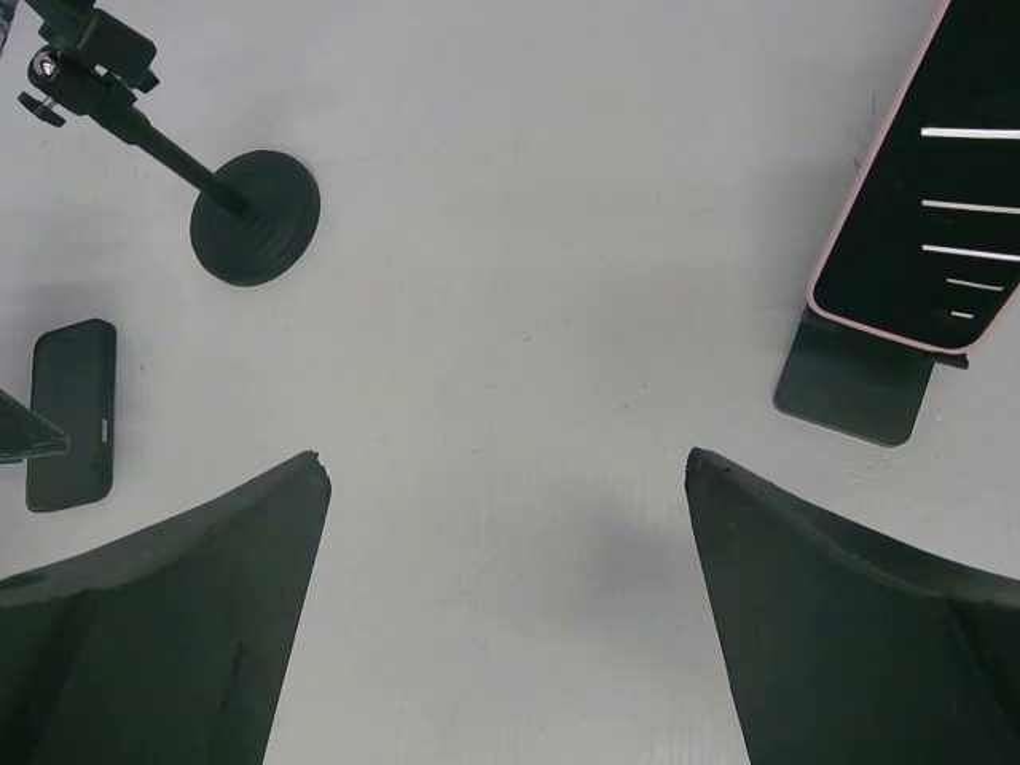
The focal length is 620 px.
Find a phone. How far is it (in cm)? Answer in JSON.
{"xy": [72, 415], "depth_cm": 48.6}
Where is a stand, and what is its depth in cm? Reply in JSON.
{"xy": [252, 215], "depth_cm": 47.5}
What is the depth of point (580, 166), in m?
0.422
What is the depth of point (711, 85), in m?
0.408
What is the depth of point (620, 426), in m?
0.373
